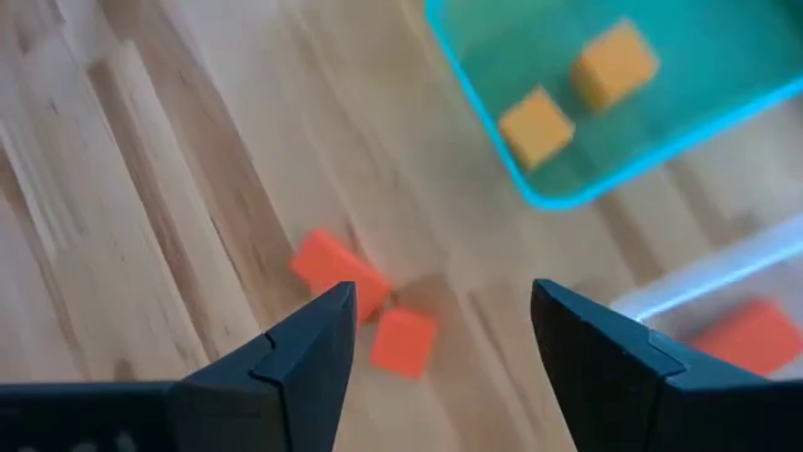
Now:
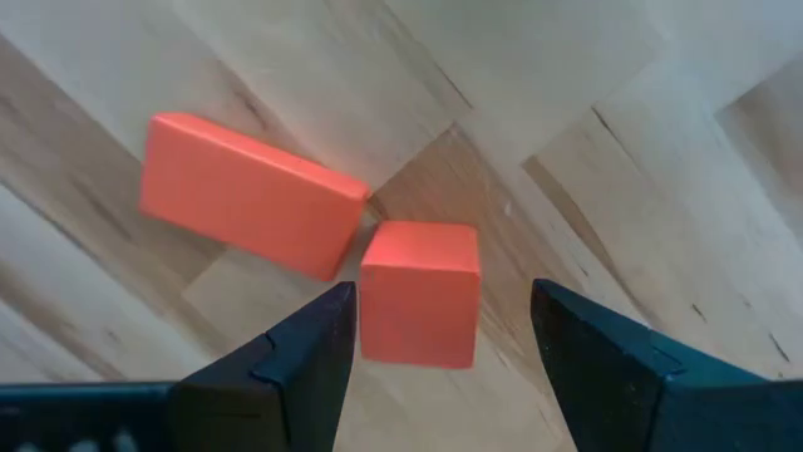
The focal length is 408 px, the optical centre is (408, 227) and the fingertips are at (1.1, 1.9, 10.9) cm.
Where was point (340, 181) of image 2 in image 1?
[380, 279]
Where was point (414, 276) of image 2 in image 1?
[404, 327]
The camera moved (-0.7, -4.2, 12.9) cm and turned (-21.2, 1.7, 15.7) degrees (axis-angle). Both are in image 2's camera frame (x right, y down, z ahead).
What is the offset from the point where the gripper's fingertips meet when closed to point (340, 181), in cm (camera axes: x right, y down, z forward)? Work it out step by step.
In image 1: (380, 279)
Lens distortion: small
With the camera's turn undone = (380, 279) rotated by (21.2, -1.7, -15.7) degrees = (362, 135)
Parallax in y = 135 - 181 = -46 px
Pixels from centre = 135 - 227 = -92 px
Depth = (focal length * move down - pixels from centre * move ahead) / parallax = (408 * (-4.2) - (-92) * 12.9) / (-46) = (-1713.6 - (-1186.8)) / (-46) = -526.8 / (-46) = 11.5 cm
Right of the camera = (x - centre x) * depth / focal length = (340 - 408) * 11.5 / 408 = -1.9 cm
Down from the camera = (y - centre y) * depth / focal length = (181 - 227) * 11.5 / 408 = -1.3 cm
From the fingertips = (right, down, depth) - fingertips = (-1.9, -1.3, 11.5) - (1.1, 1.9, 10.9) = (-3.0, -3.2, 0.6) cm
Would closing now pinch that exact spot? no
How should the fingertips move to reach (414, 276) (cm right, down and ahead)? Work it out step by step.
In image 1: (404, 327)
Lens distortion: small
With the camera's turn undone = (404, 327) rotated by (21.2, -1.7, -15.7) degrees = (398, 175)
Parallax in y = 175 - 276 = -101 px
Pixels from centre = 175 - 227 = -52 px
Depth = (focal length * move down - pixels from centre * move ahead) / parallax = (408 * (-4.2) - (-52) * 12.9) / (-101) = (-1713.6 - (-670.8)) / (-101) = -1042.8 / (-101) = 10.3 cm
Right of the camera = (x - centre x) * depth / focal length = (414 - 408) * 10.3 / 408 = 0.2 cm
Down from the camera = (y - centre y) * depth / focal length = (276 - 227) * 10.3 / 408 = 1.2 cm
From the fingertips = (right, down, depth) - fingertips = (0.2, 1.2, 10.3) - (1.1, 1.9, 10.9) = (-0.9, -0.7, -0.6) cm
Would closing now pinch that exact spot? yes
